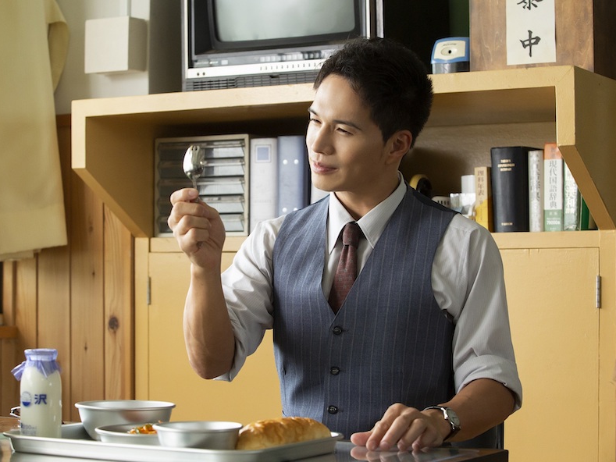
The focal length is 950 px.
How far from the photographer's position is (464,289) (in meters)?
1.58

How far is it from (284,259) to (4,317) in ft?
5.15

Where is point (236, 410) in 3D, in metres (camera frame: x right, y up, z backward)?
(-0.19, -0.48, -2.58)

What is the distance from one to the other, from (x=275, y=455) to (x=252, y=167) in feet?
5.32

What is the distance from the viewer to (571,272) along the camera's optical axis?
2218 millimetres

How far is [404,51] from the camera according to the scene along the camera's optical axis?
1635mm

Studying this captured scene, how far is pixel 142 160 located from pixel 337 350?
1.35 meters

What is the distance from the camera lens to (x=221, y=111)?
8.18ft

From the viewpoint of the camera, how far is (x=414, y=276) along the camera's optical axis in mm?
1580

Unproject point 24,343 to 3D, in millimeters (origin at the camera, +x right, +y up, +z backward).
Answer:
(-873, -348, -2929)

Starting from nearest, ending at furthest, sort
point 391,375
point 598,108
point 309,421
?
1. point 309,421
2. point 391,375
3. point 598,108

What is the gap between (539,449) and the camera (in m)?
2.25

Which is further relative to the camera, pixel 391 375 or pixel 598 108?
pixel 598 108

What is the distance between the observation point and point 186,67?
252 centimetres

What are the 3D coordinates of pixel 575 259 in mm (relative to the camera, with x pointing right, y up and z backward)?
(618, -66, -2213)

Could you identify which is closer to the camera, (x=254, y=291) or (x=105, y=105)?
(x=254, y=291)

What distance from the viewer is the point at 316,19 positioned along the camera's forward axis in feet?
7.92

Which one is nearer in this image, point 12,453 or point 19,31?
point 12,453

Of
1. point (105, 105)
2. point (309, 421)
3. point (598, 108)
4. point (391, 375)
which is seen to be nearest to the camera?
point (309, 421)

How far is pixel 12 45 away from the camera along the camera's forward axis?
2671mm

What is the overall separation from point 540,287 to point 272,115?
33.3 inches

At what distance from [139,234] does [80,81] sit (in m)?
0.53

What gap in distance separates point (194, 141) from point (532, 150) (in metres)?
0.94
